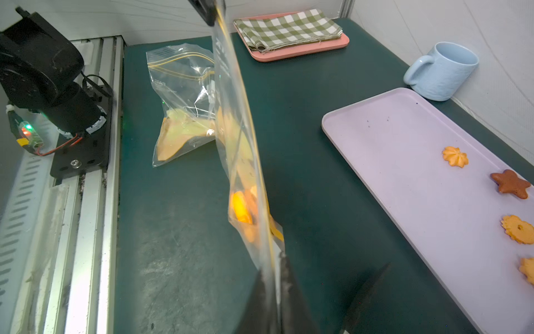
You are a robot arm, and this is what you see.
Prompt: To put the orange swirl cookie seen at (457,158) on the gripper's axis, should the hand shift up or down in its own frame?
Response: down

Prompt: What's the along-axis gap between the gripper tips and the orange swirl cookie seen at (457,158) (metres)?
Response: 0.259

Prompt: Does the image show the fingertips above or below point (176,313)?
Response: above

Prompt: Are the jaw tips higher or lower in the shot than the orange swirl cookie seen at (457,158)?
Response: lower

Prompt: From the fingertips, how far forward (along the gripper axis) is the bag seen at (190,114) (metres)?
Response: 0.295

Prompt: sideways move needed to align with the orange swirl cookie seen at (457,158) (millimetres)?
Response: right 342

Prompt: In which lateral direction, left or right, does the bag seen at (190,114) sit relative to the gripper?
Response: left

